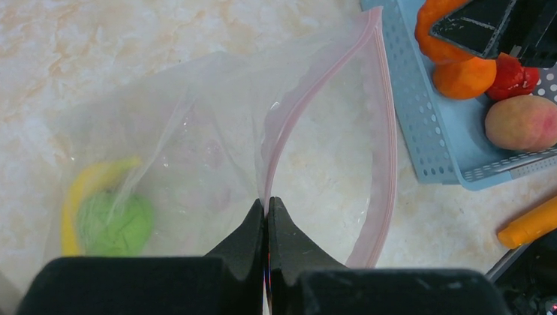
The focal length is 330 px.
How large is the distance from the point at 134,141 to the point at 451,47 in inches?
14.04

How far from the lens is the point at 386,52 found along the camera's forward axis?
0.419 m

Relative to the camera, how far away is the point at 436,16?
0.337m

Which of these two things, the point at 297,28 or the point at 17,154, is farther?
the point at 297,28

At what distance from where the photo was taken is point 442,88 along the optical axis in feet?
1.414

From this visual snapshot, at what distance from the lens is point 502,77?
43.4 centimetres

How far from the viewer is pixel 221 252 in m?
0.085

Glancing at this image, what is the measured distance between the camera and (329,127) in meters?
0.421

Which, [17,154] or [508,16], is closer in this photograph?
[508,16]

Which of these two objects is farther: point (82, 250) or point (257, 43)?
point (257, 43)

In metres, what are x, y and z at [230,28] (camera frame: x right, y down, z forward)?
(-0.061, -0.165, 0.414)

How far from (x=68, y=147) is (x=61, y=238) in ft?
0.328

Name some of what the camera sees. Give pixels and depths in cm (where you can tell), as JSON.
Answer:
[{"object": "zipper", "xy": [385, 125]}, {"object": "green apple", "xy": [113, 224], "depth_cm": 34.6}, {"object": "pink peach", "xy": [525, 122], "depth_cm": 40.1}, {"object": "yellow banana", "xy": [84, 190], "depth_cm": 34.8}, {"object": "zip-top bag", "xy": [192, 148], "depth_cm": 38.1}]

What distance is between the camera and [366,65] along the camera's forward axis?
1.452 feet

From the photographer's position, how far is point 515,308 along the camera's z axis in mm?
421

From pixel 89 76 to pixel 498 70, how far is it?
516mm

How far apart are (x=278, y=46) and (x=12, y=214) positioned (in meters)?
0.363

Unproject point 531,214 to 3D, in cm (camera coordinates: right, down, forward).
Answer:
(33.8, 7.7, 43.8)
